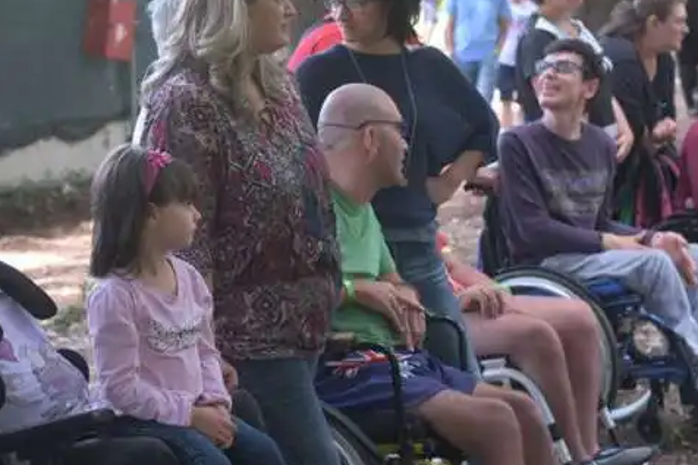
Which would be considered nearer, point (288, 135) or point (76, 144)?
point (288, 135)

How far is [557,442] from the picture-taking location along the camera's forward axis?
11.3 meters

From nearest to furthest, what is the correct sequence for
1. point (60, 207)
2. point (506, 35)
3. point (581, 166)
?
point (581, 166)
point (60, 207)
point (506, 35)

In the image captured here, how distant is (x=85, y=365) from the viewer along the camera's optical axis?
9.76 meters

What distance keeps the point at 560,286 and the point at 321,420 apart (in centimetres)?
368

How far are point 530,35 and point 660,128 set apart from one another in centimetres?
77

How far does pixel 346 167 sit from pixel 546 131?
116 inches

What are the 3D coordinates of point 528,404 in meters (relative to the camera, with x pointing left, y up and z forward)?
(-0.48, -0.46, 10.40)

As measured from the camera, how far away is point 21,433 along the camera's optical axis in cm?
847

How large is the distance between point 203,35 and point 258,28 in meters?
0.19

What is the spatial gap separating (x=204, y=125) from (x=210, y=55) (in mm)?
175

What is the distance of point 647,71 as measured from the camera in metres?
16.1

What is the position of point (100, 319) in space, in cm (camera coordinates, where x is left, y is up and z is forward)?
(56, -19, 868)

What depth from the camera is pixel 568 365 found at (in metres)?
12.0

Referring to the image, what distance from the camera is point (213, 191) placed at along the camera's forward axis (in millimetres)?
9208

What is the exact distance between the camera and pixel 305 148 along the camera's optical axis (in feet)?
31.4

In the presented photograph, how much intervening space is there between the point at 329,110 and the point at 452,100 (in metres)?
1.02

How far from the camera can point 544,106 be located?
1340 centimetres

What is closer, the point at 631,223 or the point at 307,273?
the point at 307,273

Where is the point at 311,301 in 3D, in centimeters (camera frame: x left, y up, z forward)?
(9, -17, 941)

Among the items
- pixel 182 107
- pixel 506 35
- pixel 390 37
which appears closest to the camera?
pixel 182 107

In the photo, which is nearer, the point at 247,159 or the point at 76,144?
the point at 247,159

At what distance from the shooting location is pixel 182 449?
8491 millimetres
